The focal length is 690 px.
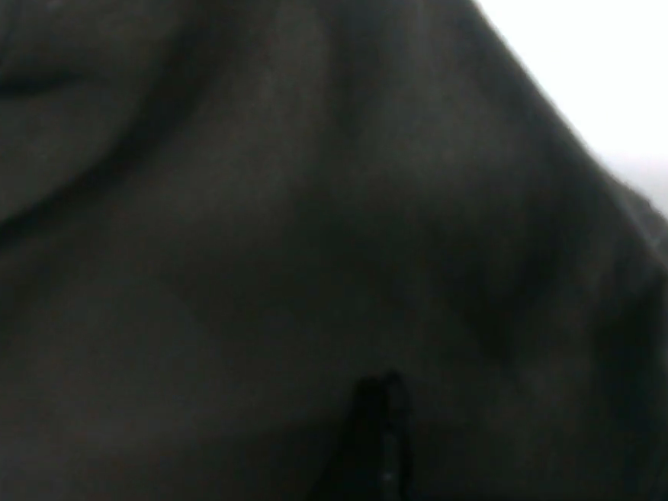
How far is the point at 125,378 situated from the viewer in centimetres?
16.2

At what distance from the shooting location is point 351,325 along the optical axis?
15.8cm

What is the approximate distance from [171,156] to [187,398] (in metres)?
0.057

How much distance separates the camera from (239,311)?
0.160 meters

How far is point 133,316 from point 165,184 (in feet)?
0.105

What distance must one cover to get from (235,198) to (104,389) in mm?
54

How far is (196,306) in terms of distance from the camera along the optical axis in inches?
6.37

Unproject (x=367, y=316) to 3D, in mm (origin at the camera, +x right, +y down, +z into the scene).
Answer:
(8, 15, 158)

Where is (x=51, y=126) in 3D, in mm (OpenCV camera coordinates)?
(-68, -30, 168)

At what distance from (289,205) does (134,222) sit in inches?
1.46

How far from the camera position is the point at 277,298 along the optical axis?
16.0cm

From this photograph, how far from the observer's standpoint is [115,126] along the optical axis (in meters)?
0.166

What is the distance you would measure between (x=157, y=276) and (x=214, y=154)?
3.2 cm

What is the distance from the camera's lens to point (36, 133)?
0.168 metres

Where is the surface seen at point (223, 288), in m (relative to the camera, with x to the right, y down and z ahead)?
(-0.026, 0.009, 0.161)

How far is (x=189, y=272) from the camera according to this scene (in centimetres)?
16.3

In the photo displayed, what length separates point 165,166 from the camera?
165mm
